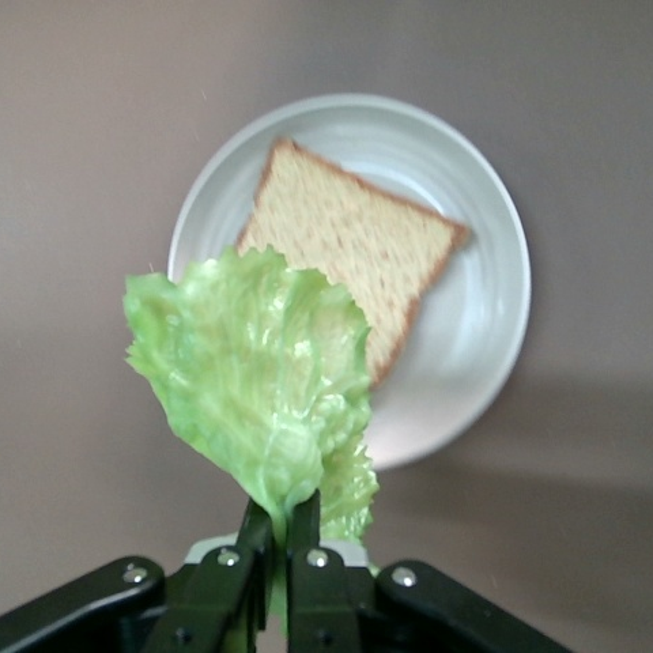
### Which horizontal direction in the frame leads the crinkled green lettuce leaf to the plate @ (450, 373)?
right

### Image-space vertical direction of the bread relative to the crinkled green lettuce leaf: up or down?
up

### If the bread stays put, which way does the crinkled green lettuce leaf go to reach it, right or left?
right

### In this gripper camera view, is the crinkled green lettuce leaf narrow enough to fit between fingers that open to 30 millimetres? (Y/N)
N

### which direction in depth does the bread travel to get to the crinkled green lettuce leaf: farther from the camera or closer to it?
closer

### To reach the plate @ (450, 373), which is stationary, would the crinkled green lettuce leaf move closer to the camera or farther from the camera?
farther

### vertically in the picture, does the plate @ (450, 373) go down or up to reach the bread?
up

